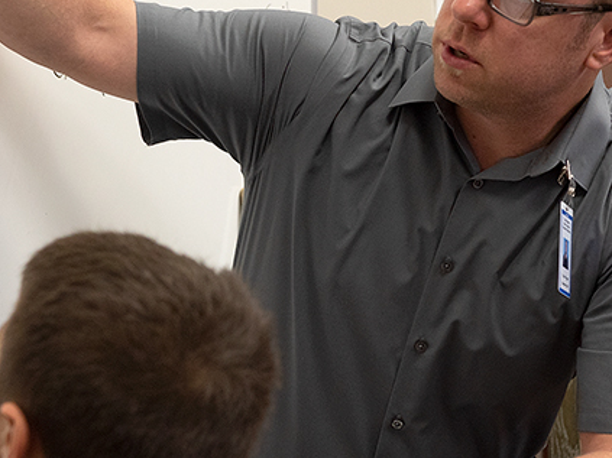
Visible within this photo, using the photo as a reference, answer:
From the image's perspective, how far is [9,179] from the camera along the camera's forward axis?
1201 mm

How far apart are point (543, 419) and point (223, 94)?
597 mm

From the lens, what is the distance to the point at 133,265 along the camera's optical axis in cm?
75

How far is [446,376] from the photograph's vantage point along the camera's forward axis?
1.38 m

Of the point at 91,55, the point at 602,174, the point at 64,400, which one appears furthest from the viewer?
the point at 602,174

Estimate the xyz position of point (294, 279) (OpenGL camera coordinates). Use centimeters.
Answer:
(-1, -6, -137)

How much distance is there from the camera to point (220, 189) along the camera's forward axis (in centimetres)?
158

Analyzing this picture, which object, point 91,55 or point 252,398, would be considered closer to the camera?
point 252,398

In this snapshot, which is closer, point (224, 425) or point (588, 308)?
point (224, 425)

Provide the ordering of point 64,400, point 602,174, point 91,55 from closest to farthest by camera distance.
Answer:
point 64,400
point 91,55
point 602,174

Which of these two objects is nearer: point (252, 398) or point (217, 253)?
point (252, 398)

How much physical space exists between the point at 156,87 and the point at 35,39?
0.55 feet

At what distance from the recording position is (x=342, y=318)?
137 centimetres

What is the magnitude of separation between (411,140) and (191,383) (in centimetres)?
70

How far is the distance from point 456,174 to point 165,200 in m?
0.38

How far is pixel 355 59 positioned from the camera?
1.41 meters

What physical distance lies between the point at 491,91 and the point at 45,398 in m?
0.75

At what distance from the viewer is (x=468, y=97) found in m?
1.32

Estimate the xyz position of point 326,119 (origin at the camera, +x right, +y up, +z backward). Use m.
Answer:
(0.02, 0.14, -1.38)

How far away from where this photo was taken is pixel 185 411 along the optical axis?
2.46 feet

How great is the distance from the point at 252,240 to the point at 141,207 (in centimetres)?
15

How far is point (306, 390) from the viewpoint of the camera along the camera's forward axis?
1.37m

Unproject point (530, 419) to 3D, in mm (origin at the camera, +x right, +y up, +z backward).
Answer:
(282, -241, -1448)
